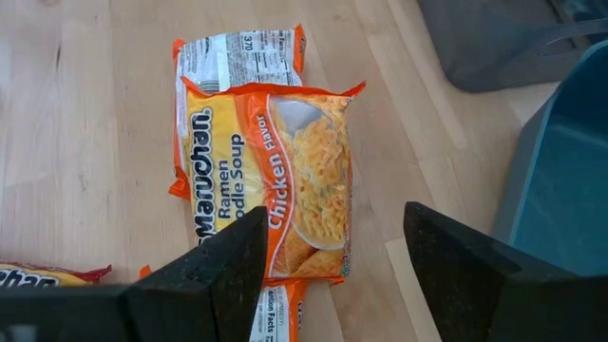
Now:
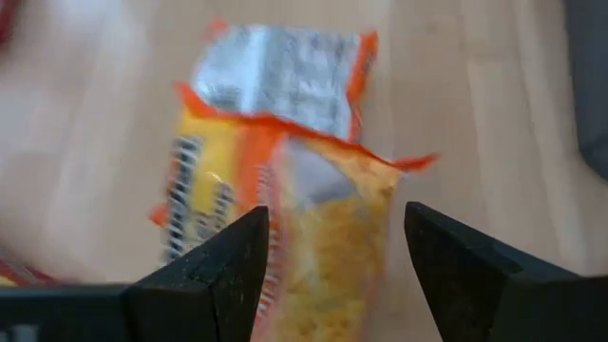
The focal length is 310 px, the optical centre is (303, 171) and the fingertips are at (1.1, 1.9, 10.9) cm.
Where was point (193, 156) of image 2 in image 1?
[207, 123]
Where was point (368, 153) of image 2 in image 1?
[324, 92]
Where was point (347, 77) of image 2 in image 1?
[291, 57]
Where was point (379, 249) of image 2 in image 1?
[345, 145]
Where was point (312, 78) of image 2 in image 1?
[267, 62]
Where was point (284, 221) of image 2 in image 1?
[283, 146]
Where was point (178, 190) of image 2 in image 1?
[198, 152]
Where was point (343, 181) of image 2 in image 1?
[314, 111]
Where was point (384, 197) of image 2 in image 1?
[341, 112]
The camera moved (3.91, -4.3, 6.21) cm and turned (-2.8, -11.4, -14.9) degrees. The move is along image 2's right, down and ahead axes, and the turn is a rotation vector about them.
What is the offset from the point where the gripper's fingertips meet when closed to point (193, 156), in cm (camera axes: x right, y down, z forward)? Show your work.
Same point in image 1: (207, 123)
Lens distortion: small
Corrected for the turn = (207, 123) rotated by (2.8, 11.4, 14.9) degrees = (287, 95)
Disparity in x = 287 − 193 = 94 px
Pixels from centre = 287 − 303 = -16 px
Depth = (focal length × move right − pixels from centre × move ahead) / disparity = (310 × 3.91 − (-16) × 6.21) / 94 = (1212.1 − (-99.36)) / 94 = 1311.46 / 94 = 14.0 cm
Right of the camera = (x − centre x) × depth / focal length = (193 − 303) × 14.0 / 310 = -5.0 cm
Down from the camera = (y − centre y) × depth / focal length = (156 − 171) × 14.0 / 310 = -0.7 cm
From the fingertips = (right, down, depth) − fingertips = (-5.0, -0.7, 14.0) − (1.1, 1.9, 10.9) = (-6.1, -2.6, 3.1) cm
Is that point where the fingertips would close? no
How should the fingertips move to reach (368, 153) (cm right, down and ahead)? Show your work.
Same point in image 1: (324, 92)
Lens distortion: small
Corrected for the turn = (324, 92) rotated by (2.8, 11.4, 14.9) degrees = (411, 89)
Disparity in y = 89 − 153 = -64 px
Pixels from centre = 89 − 171 = -82 px
Depth = (focal length × move down − pixels from centre × move ahead) / disparity = (310 × (-4.3) − (-82) × 6.21) / (-64) = (-1333 − (-509.22)) / (-64) = -823.78 / (-64) = 12.9 cm
Right of the camera = (x − centre x) × depth / focal length = (368 − 303) × 12.9 / 310 = 2.7 cm
Down from the camera = (y − centre y) × depth / focal length = (153 − 171) × 12.9 / 310 = -0.7 cm
From the fingertips = (right, down, depth) − fingertips = (2.7, -0.7, 12.9) − (1.1, 1.9, 10.9) = (1.6, -2.6, 2.0) cm
Is that point where the fingertips would close? no
